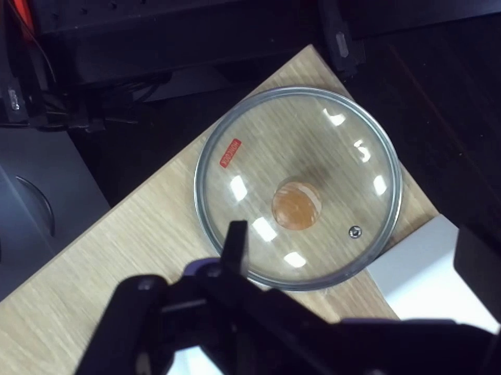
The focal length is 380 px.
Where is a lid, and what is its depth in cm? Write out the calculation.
Position in the image: (298, 173)
Endpoints: (219, 123), (379, 252)
Span in pixels = sqrt((379 - 219)**2 + (252 - 123)**2) = 206 px
Physical span ~ 17.8 cm
Distance from the camera = focal length * physical span / span in pixels = 380 * 17.8 / 206 = 32.8 cm
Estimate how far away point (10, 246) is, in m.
0.728
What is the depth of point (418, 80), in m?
1.147
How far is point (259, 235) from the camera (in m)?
0.345
